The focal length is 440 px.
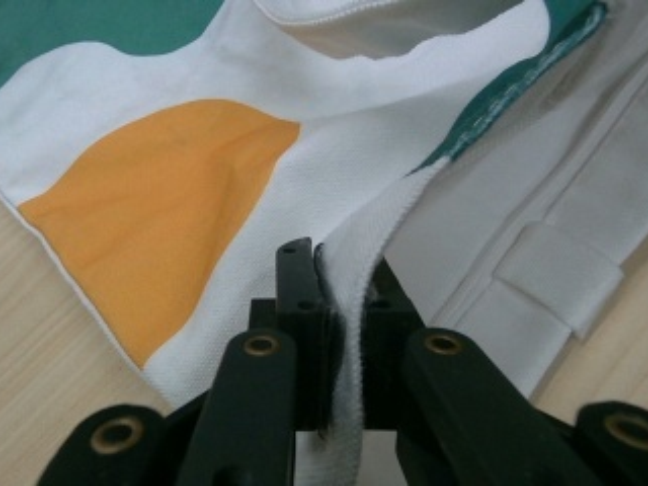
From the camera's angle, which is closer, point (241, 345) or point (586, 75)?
point (241, 345)

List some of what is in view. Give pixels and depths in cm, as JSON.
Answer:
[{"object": "white hem", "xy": [343, 294], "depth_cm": 8.8}]

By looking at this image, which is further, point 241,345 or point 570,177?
point 570,177

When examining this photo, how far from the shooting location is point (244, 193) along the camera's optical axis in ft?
0.588

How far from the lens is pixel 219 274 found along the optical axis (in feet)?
0.533

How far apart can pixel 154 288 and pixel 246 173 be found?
61 mm

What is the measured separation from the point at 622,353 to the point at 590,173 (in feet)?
0.224

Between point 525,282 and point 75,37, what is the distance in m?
0.256

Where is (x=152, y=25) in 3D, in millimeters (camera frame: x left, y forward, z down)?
(96, 238, -123)

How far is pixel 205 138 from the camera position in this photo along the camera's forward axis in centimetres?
20.4

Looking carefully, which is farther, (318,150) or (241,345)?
(318,150)

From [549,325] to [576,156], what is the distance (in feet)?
0.243

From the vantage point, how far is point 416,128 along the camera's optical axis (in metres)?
0.171

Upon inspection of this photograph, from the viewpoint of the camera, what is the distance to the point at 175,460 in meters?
0.060

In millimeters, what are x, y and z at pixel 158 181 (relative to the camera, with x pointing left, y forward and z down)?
(76, 197, -29)

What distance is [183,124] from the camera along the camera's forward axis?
211mm

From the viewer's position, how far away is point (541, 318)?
147mm

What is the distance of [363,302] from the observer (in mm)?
82
